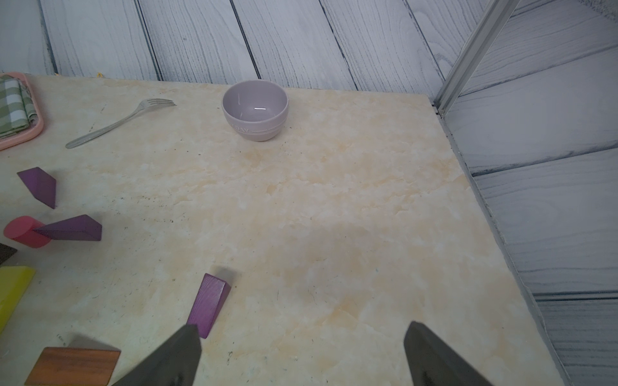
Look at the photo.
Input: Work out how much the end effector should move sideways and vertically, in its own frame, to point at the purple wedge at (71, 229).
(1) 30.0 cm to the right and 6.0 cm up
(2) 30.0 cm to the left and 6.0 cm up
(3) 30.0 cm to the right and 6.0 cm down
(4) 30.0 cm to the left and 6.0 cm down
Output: 4
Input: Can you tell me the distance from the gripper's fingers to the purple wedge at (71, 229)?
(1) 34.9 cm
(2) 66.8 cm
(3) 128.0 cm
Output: 1
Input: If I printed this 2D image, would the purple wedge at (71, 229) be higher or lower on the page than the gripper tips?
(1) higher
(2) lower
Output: 1
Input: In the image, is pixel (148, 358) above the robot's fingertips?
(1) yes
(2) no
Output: 2
